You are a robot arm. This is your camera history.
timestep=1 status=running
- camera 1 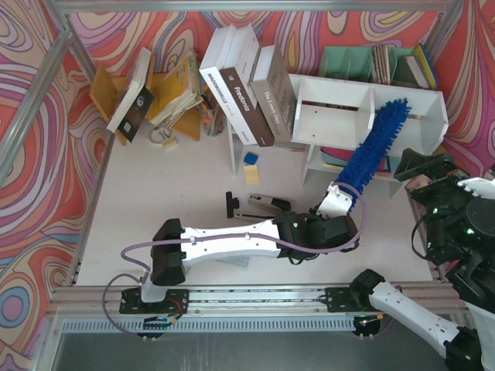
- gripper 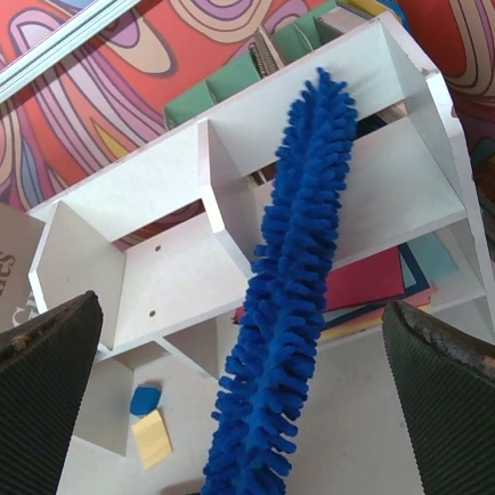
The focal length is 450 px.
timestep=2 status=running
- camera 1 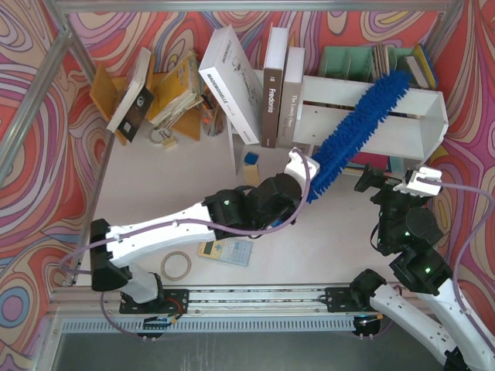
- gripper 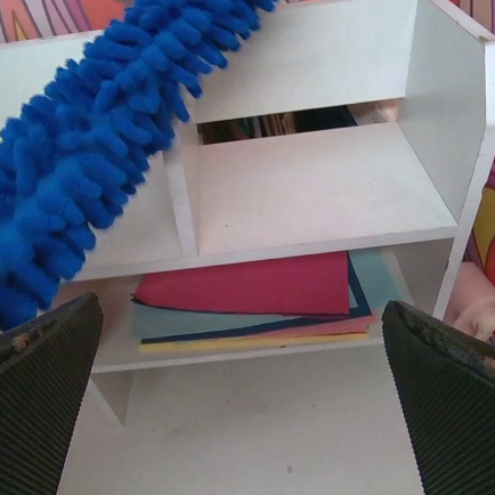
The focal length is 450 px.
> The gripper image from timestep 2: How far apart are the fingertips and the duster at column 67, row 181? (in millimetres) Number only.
95
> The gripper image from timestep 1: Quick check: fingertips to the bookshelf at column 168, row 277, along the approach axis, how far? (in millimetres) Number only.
219
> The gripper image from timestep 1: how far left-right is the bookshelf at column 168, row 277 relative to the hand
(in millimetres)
87 left
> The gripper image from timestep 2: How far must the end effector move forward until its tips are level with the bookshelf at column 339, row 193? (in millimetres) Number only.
178
